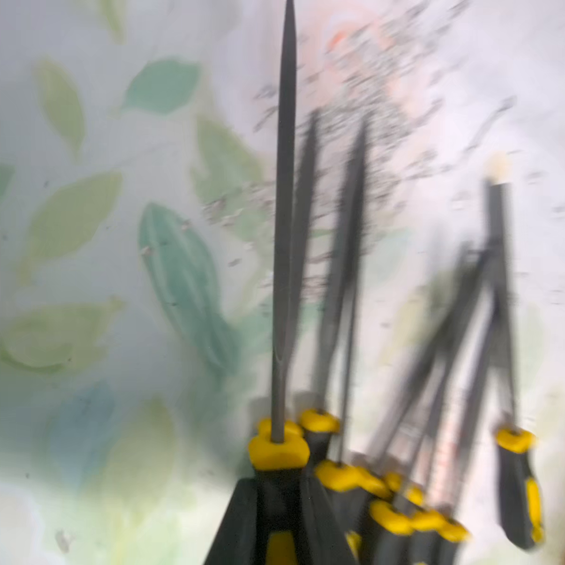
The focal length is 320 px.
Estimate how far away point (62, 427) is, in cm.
10.9
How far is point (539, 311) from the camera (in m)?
0.164
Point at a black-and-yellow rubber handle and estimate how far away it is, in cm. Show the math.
Position in the image: (518, 495)
Endpoints: (499, 490), (538, 486)
Size in the image = √((538 - 499)² + (490 - 486)²) = 39 px
Actual size ≈ 2.0 cm
Depth = focal length × actual size / size in the image = 320 × 2.0 / 39 = 16.4 cm
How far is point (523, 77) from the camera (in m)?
0.145
